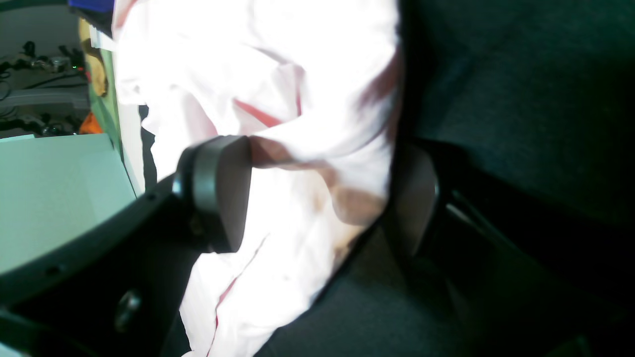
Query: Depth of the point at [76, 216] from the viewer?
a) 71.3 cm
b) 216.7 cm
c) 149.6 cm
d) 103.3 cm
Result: a)
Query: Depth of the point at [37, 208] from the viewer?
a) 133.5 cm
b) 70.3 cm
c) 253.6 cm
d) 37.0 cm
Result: b)
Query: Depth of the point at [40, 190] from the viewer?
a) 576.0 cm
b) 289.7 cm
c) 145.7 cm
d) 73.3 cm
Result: d)
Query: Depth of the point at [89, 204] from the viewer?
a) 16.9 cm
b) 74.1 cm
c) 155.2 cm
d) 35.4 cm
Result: b)
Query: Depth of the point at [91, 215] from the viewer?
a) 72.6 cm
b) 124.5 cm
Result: a)
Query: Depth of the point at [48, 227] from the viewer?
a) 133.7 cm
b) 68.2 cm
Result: b)
